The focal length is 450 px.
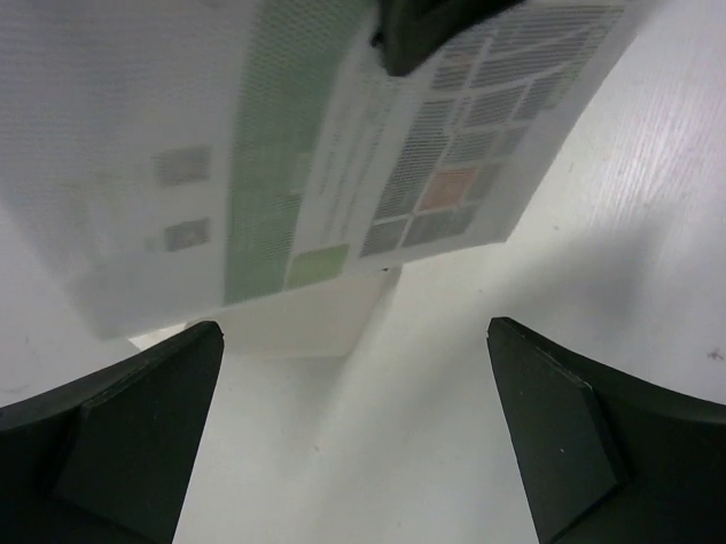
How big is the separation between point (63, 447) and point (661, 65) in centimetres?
53.1

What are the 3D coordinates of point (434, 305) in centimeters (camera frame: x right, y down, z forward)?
(7.8, 3.7, 49.4)

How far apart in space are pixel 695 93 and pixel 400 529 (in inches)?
20.17

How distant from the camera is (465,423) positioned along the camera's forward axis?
1.488 ft

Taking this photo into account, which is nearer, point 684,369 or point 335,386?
point 684,369

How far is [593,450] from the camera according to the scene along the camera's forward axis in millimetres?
77

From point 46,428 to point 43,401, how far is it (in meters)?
0.01

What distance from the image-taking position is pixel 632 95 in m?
0.43

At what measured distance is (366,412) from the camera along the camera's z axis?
1.678 ft

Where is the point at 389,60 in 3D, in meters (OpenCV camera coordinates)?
(0.009, -0.076, 0.161)

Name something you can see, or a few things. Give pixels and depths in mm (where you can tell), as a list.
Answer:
- pouch (283,146)
- desk (593,226): 424 mm

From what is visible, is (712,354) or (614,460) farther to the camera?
(712,354)

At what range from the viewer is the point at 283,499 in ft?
1.79

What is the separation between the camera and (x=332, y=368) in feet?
1.77

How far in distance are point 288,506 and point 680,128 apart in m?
0.58

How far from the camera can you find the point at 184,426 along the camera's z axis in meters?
0.12

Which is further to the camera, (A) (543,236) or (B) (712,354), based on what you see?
(A) (543,236)

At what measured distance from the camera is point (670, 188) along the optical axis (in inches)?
15.67
